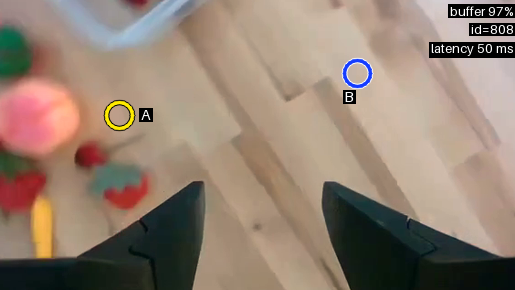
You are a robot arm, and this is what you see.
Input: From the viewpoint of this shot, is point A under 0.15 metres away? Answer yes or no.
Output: No
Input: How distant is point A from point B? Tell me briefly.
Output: Around 0.204 metres.
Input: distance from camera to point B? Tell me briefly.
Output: Roughly 0.261 metres.
